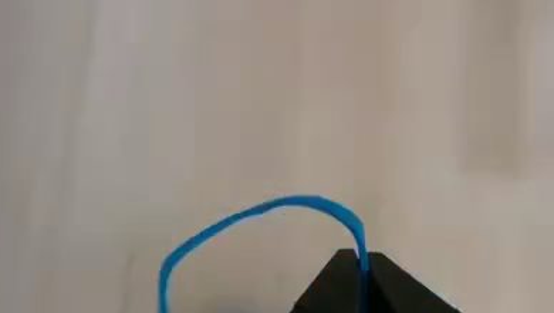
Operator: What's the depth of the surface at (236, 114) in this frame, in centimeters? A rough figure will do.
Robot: 21 centimeters
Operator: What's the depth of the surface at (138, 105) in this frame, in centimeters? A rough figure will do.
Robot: 20 centimeters
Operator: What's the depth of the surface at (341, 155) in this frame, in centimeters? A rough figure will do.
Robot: 22 centimeters
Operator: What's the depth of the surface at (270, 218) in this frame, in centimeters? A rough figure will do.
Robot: 21 centimeters
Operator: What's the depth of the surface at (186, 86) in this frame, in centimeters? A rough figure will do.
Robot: 21 centimeters
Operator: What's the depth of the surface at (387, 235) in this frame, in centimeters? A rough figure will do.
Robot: 22 centimeters
